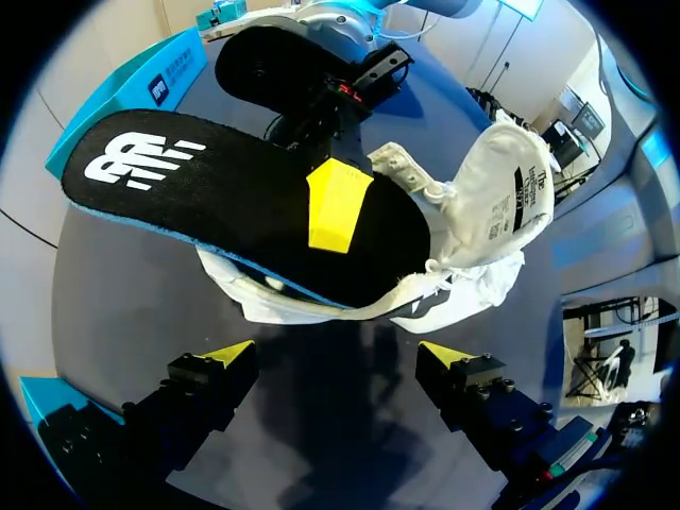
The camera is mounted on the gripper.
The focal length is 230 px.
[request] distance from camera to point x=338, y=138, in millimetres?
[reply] 95 mm.
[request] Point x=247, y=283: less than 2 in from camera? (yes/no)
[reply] No.
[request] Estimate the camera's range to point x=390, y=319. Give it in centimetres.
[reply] 19.7 cm.
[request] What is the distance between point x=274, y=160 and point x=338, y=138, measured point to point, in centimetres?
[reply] 3.2 cm.
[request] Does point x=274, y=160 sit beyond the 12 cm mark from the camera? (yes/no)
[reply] No.
